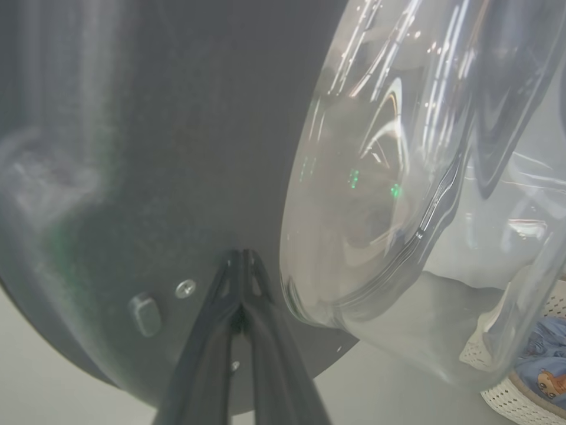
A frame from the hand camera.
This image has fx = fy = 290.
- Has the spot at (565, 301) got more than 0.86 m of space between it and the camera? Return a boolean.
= False
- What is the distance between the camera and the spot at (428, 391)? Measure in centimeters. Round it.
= 50
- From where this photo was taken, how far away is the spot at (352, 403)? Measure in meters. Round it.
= 0.49
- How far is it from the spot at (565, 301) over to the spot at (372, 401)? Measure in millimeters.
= 347
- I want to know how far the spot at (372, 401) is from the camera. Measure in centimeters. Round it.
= 49
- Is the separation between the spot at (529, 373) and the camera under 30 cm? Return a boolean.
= False
